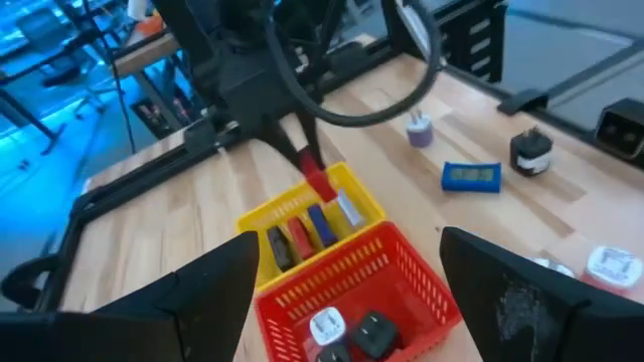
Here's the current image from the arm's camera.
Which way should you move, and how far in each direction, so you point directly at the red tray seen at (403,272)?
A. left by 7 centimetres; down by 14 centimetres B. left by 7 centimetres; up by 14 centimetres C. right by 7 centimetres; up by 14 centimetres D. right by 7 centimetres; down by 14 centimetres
D
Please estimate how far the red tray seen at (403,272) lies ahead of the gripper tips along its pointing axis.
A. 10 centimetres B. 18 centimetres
B
